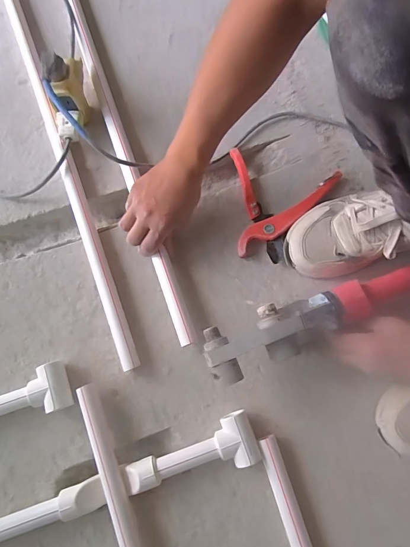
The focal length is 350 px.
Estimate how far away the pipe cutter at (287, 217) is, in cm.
56.0
